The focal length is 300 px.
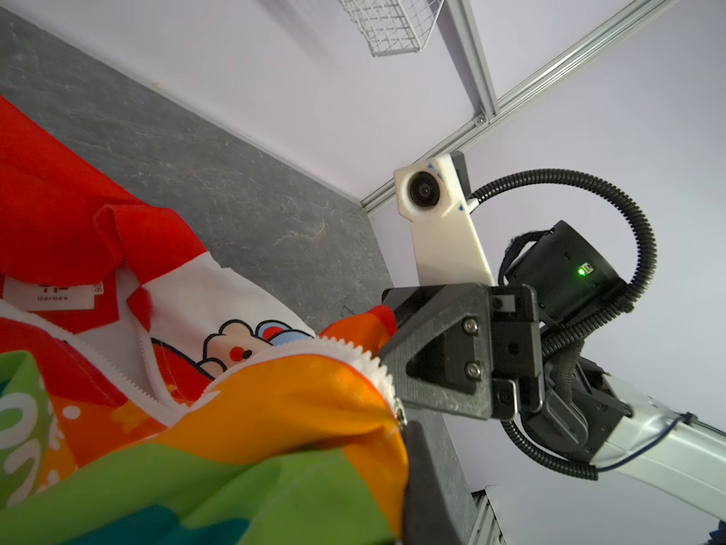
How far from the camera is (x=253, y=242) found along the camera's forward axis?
44.0 centimetres

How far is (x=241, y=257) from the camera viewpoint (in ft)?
1.341

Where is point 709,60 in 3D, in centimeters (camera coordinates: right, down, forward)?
(65.7, -37.6, 51.1)

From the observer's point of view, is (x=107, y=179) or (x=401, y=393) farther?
(x=107, y=179)

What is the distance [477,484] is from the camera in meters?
0.666

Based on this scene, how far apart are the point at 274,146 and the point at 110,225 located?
37.8 cm

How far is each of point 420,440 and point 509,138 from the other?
770 millimetres

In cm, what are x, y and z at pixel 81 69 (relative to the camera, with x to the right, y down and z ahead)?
(-29.6, -20.1, 35.0)

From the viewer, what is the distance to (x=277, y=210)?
20.22 inches

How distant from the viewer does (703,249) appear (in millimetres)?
500

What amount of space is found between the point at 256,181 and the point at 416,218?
42.6 centimetres

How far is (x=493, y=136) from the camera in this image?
70.8 centimetres

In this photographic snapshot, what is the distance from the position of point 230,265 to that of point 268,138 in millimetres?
287

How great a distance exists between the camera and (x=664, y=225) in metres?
0.531

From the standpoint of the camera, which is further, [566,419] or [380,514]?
[566,419]

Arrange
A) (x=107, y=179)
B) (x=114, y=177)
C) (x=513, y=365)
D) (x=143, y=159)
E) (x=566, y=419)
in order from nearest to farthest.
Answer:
(x=513, y=365), (x=566, y=419), (x=107, y=179), (x=114, y=177), (x=143, y=159)

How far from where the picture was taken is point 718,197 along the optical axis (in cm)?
49.3
